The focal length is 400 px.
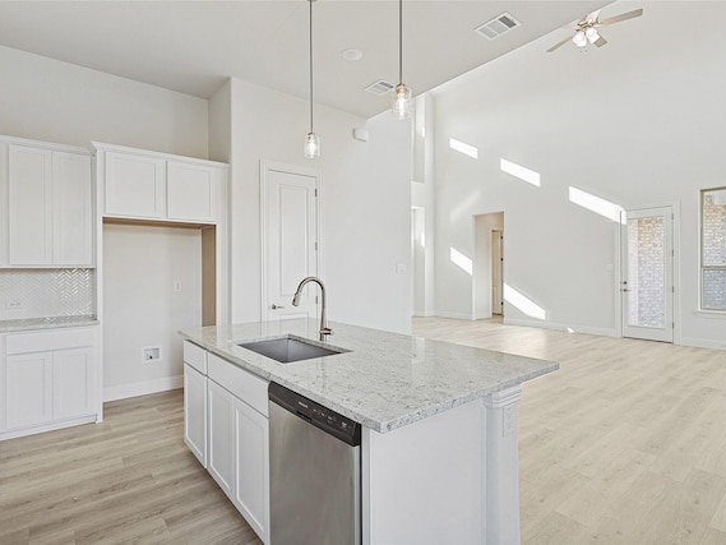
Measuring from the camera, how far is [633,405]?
12.1ft

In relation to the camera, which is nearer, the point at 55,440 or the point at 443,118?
the point at 55,440

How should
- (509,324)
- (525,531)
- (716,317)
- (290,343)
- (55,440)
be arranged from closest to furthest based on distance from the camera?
(525,531) < (290,343) < (55,440) < (716,317) < (509,324)

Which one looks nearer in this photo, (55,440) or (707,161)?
(55,440)

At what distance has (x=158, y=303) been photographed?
13.9ft

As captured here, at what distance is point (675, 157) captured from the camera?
6.30 metres

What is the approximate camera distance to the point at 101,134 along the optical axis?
3.96 m

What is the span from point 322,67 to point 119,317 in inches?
125

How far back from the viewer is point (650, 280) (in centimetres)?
669

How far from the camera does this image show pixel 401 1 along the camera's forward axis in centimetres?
282

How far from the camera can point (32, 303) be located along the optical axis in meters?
3.54

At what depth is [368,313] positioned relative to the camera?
5.24 m

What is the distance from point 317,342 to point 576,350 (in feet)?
16.9

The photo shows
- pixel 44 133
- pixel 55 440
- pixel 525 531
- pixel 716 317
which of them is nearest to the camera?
pixel 525 531

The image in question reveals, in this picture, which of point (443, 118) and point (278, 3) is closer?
point (278, 3)

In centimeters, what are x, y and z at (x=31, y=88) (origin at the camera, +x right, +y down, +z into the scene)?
(-300, -166, 366)

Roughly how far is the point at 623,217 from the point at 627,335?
6.65ft

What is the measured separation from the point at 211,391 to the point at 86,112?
328cm

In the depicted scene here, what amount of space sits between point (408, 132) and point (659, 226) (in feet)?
14.6

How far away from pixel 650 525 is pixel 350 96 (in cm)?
445

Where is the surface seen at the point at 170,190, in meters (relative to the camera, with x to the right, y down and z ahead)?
(-1.82, -0.77, 3.81)

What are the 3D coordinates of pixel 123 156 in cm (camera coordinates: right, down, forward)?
(-211, -102, 356)

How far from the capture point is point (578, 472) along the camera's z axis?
2.52m
